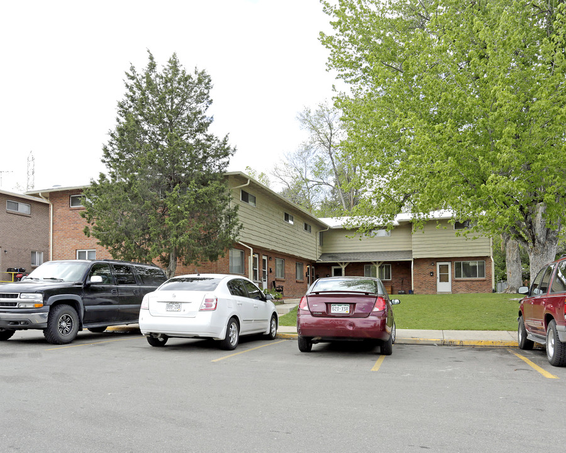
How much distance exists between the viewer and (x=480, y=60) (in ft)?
50.2

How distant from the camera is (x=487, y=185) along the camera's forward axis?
13.0 metres

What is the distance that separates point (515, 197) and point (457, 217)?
3474 mm

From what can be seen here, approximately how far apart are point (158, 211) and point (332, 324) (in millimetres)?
10777

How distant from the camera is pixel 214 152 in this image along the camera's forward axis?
19000 millimetres

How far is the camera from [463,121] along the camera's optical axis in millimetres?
15250

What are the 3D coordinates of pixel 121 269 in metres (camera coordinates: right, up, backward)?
(-4.08, -1.09, -12.97)

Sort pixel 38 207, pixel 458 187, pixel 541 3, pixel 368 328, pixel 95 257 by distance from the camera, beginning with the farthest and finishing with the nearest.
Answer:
pixel 38 207, pixel 95 257, pixel 541 3, pixel 458 187, pixel 368 328

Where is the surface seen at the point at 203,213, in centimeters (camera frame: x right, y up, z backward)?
(-282, 46, -1814)

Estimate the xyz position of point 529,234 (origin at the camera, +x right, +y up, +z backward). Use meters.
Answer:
(8.30, -0.27, -17.28)

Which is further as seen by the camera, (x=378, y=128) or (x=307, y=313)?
(x=378, y=128)

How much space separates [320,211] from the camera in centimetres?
5134

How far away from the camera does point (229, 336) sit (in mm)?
10328

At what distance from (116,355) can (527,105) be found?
12.5 m

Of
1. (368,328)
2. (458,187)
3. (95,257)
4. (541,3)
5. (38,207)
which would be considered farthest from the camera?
(38,207)

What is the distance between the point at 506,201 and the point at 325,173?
35.7m

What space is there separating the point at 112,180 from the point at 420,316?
38.2 ft

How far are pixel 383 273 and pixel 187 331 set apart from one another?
29.9 m

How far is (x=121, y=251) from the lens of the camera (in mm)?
18156

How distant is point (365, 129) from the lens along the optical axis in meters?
19.3

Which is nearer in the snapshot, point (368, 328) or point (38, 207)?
point (368, 328)

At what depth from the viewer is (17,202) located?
29016 mm
